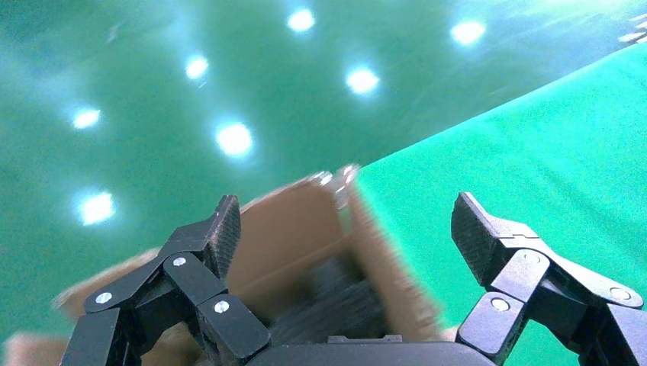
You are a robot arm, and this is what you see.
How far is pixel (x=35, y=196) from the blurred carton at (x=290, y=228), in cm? 47.9 cm
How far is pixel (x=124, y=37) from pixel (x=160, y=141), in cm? 30.8 cm
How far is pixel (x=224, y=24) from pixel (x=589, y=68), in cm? 66.1 cm
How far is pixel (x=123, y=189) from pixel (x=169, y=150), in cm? 9.2 cm
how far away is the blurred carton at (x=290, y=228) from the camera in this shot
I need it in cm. 31.8 cm
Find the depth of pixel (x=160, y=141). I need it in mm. 553 mm
